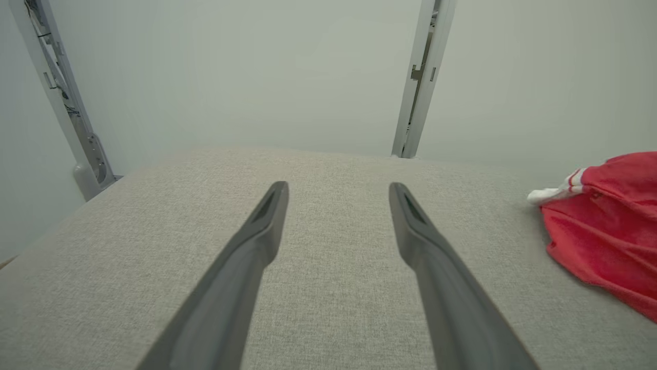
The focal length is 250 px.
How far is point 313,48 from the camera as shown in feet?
2.094

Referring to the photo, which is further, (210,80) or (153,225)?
(210,80)

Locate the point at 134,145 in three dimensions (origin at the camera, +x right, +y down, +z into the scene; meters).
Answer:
(-0.629, -0.104, 0.802)

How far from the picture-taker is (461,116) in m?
0.707

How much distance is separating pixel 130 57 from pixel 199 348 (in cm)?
87.9

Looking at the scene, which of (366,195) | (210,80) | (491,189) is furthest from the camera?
(210,80)

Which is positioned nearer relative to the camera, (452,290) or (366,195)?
(452,290)

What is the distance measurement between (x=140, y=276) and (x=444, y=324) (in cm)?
26.0

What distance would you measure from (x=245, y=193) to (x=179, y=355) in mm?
291

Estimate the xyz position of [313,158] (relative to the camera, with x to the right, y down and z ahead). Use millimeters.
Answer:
(-24, -33, 434)

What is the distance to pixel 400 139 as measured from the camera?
755mm

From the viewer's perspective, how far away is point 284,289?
0.215 m

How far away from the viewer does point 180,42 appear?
0.643 m

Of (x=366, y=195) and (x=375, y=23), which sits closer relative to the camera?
(x=366, y=195)

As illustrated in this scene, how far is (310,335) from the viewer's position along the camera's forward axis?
18.6 centimetres

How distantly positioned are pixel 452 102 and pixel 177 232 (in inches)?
28.00

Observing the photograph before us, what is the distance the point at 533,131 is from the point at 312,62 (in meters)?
0.668

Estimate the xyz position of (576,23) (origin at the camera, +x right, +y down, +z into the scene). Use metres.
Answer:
(0.609, -0.374, 0.574)

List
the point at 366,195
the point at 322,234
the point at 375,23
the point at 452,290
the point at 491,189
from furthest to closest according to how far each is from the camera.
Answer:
1. the point at 375,23
2. the point at 491,189
3. the point at 366,195
4. the point at 322,234
5. the point at 452,290

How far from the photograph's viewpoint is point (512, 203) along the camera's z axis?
0.342 metres

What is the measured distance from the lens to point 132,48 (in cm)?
65.3

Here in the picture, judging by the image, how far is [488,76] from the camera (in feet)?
2.131

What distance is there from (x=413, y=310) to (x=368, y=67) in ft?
1.977
